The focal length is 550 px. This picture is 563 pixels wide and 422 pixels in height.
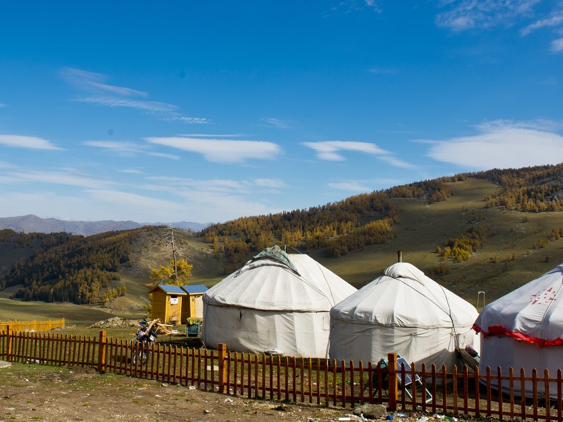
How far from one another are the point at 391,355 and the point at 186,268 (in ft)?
110

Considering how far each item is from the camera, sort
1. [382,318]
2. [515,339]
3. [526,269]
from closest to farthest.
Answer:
[515,339], [382,318], [526,269]

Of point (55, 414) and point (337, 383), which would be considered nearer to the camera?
point (55, 414)

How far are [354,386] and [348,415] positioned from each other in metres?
3.18

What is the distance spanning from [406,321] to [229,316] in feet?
20.6

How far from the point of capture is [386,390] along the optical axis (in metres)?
12.8

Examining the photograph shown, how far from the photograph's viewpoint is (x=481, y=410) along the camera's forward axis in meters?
10.6

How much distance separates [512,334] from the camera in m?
12.8

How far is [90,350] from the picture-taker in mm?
15862

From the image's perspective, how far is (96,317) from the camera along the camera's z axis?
5653 cm

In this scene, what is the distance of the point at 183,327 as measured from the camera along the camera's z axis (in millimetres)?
30141

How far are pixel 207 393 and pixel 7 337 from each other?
754cm

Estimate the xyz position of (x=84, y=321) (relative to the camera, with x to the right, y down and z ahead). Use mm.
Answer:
(-17523, 9857, 47977)

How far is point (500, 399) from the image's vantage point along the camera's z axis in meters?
9.57

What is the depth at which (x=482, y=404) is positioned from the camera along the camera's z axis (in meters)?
12.1

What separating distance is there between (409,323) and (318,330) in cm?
407

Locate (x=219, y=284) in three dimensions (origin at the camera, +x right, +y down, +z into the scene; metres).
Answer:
(-2.41, 2.79, 20.86)

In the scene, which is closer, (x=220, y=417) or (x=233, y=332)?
(x=220, y=417)

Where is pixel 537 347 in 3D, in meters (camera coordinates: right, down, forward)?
(5.64, 3.02, 12.70)

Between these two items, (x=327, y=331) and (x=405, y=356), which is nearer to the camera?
(x=405, y=356)

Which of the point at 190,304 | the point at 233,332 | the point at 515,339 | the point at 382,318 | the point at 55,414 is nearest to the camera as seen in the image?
the point at 55,414

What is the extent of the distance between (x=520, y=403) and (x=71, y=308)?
65.4 m

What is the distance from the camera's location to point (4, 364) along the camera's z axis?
14.8 metres
